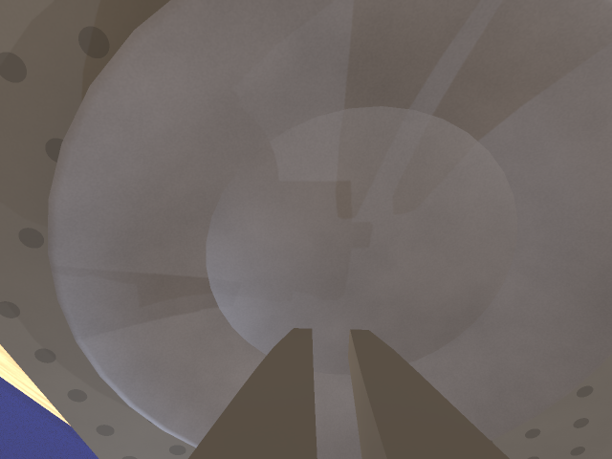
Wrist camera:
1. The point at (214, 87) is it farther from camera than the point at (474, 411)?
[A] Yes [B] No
[B] No
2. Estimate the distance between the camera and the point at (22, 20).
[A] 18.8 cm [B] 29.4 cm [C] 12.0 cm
[C] 12.0 cm
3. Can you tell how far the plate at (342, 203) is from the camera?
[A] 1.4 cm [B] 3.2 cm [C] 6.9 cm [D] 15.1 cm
[D] 15.1 cm
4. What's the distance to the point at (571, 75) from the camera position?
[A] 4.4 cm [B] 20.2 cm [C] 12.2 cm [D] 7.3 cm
[C] 12.2 cm
